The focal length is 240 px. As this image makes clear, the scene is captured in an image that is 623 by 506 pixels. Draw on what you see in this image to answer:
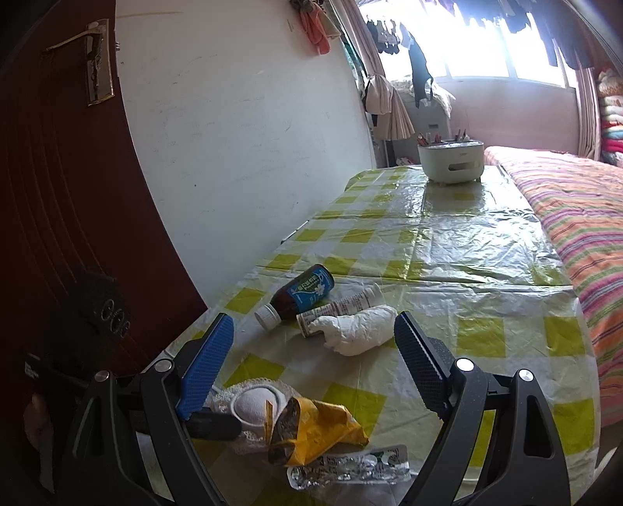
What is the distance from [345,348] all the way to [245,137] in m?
0.674

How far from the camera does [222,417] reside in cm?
10.9

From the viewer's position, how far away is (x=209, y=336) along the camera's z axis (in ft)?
0.305

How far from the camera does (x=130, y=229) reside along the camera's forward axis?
11.10 inches

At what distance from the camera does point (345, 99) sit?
1.197 meters

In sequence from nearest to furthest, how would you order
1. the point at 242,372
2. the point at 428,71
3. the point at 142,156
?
the point at 242,372, the point at 142,156, the point at 428,71

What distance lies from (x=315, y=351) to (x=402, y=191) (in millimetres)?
556

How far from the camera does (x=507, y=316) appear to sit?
0.200m

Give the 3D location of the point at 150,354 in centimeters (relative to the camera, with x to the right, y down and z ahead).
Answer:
(-27.7, 16.9, 31.2)

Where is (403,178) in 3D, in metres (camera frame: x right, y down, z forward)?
(0.313, -0.265, 0.765)

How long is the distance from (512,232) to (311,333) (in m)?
0.395

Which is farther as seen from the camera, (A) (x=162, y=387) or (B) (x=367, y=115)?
(B) (x=367, y=115)

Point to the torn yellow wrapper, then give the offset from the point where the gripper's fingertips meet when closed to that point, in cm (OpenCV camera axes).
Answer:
(311,431), offset (-0.2, 8.5, 0.3)

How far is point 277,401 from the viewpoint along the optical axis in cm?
17.0

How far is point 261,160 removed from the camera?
0.720 m

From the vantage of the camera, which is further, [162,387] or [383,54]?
[383,54]

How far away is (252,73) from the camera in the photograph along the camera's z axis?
24.90 inches

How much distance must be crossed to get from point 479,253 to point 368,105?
1516 millimetres
